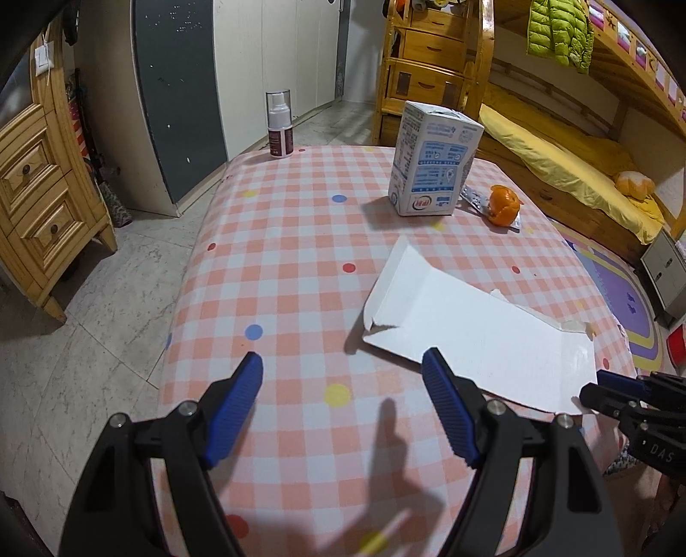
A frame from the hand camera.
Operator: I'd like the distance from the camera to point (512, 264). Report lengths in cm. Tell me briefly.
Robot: The depth of point (512, 264) is 21.8 cm.
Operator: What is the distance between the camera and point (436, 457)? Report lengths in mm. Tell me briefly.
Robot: The estimated depth of point (436, 457) from the camera is 119 mm.
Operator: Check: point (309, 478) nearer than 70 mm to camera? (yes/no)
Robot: No
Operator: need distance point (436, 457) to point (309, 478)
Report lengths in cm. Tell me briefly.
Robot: Going straight from point (436, 457) to point (309, 478) covers 7.1 cm.
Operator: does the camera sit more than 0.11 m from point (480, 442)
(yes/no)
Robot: No
